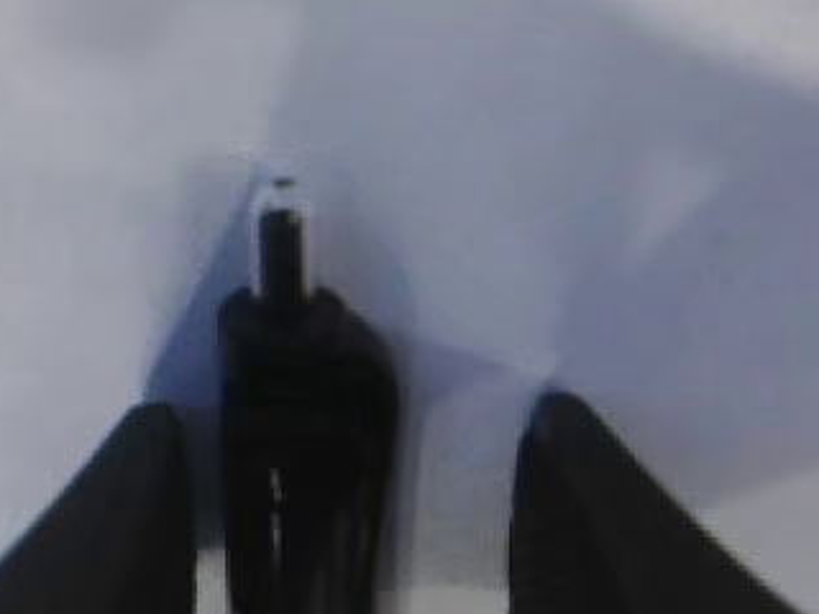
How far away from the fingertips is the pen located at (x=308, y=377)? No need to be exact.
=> 17 mm
